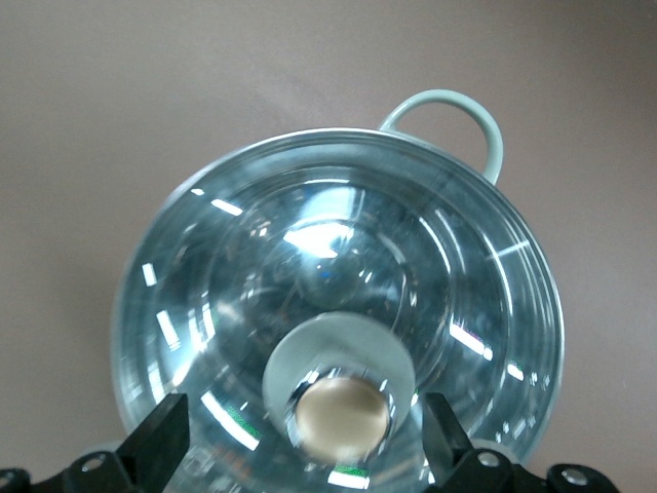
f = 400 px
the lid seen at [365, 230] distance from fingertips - 14.7 cm
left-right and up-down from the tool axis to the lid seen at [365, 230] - 3.4 cm to the right, then 6.6 cm up
